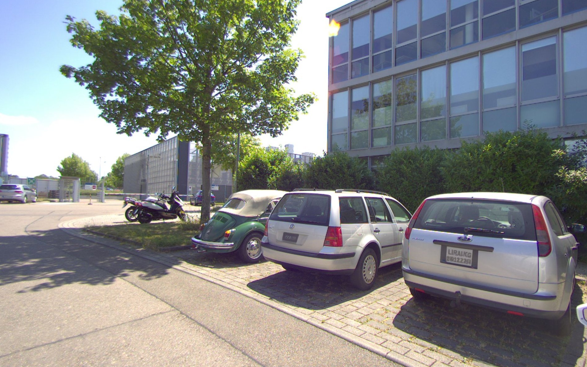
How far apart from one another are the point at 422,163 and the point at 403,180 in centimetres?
81

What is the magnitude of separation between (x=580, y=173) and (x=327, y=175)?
7028 mm

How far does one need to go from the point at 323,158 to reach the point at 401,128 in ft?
14.5

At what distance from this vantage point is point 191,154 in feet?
148

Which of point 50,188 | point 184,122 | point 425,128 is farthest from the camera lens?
point 50,188

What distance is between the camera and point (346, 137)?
52.5 ft

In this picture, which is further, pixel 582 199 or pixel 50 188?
pixel 50 188

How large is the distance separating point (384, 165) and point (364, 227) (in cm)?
664

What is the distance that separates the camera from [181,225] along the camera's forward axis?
9.96 meters

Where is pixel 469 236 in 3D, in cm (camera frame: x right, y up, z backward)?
(189, -55, -328)

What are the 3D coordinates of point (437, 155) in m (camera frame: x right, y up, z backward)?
(4.90, 0.90, -10.37)

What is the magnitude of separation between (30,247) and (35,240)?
108 centimetres

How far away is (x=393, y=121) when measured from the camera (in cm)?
1439

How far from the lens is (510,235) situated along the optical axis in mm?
3052

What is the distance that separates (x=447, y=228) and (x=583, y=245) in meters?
6.11

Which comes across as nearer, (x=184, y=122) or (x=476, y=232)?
(x=476, y=232)

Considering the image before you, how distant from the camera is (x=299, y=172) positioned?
13805mm

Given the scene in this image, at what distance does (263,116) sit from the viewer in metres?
10.8

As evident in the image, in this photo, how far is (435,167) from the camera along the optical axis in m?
9.73

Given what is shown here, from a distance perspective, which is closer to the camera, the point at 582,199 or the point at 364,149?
the point at 582,199

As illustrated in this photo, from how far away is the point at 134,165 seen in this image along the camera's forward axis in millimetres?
61098

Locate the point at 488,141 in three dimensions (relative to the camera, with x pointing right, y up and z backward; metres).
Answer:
(5.33, 1.10, -8.36)

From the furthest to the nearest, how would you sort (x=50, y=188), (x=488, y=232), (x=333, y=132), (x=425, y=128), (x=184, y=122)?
1. (x=50, y=188)
2. (x=333, y=132)
3. (x=425, y=128)
4. (x=184, y=122)
5. (x=488, y=232)
